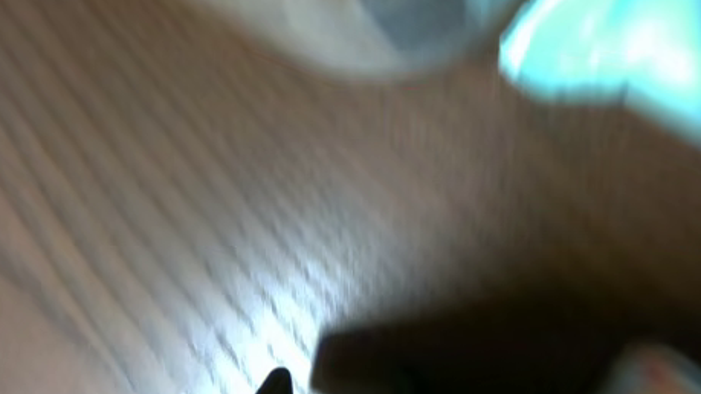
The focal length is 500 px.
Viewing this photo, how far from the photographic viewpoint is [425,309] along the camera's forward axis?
0.094 metres

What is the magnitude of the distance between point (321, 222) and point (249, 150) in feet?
0.071

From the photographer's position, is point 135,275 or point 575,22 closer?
point 575,22

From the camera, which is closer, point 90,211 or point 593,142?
point 593,142

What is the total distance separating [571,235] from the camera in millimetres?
87

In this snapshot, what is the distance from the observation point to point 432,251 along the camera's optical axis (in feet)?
0.307

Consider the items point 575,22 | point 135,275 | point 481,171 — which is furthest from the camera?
point 135,275

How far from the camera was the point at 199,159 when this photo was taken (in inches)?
4.19

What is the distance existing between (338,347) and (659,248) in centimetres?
6.0

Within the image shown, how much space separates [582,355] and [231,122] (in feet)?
0.265

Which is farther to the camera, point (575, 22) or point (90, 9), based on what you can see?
point (90, 9)

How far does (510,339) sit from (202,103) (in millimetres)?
78

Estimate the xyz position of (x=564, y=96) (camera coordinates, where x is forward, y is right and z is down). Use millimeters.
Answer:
(87, 36, -17)

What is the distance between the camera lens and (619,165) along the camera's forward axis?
3.34 inches

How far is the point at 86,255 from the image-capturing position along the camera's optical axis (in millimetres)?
116

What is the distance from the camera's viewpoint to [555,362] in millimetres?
88

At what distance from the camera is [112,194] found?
0.113 metres

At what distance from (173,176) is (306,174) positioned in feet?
0.103

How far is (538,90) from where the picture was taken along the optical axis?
88mm

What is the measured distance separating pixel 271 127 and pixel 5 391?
0.339ft

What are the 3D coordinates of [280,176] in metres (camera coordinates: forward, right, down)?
(0.101, -0.014, -0.004)

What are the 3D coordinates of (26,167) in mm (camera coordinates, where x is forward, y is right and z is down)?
(120, -81, -7)

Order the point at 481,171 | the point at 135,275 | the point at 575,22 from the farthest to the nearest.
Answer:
the point at 135,275
the point at 481,171
the point at 575,22
